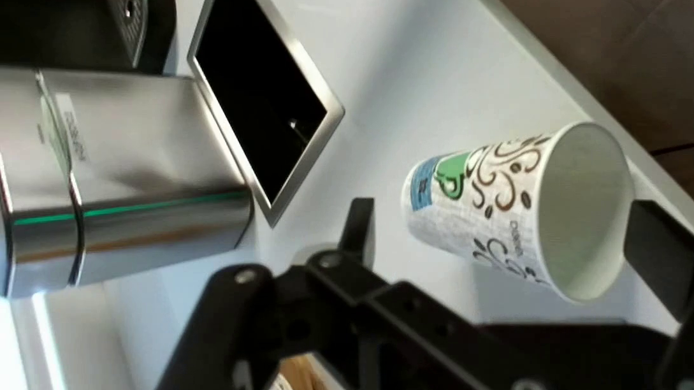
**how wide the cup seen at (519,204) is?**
0.070 m, roughly.

